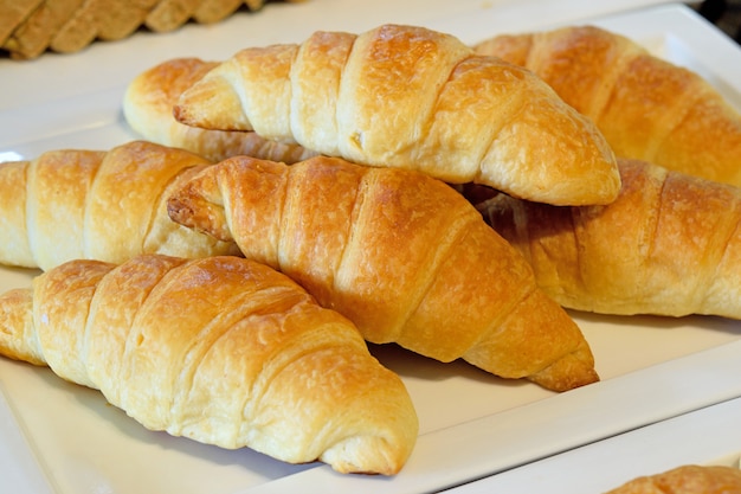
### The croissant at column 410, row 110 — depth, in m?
Looks like 0.461 m.

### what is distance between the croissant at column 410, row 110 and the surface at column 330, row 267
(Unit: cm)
I get 5.4 cm.

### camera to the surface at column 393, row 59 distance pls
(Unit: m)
That's 0.468 m.

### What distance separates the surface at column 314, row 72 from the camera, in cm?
I'd say 47.3 cm.

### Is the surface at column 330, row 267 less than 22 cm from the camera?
No.

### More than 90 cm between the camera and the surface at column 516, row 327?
No.

